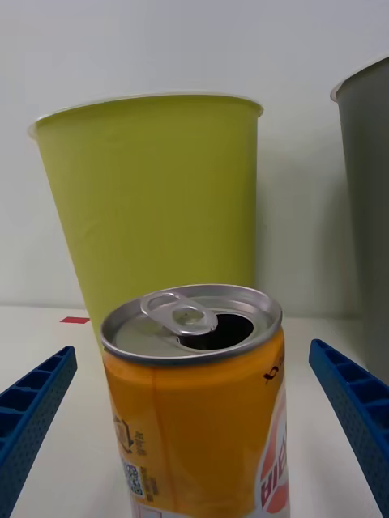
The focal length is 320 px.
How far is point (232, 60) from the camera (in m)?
0.343
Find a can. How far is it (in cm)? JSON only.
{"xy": [198, 400], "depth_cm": 6.9}
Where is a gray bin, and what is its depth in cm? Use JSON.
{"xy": [364, 105], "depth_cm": 19.6}
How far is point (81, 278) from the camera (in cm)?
27.5
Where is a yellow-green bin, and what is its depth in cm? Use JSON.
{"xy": [139, 195], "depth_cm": 21.5}
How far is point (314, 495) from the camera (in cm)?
17.2
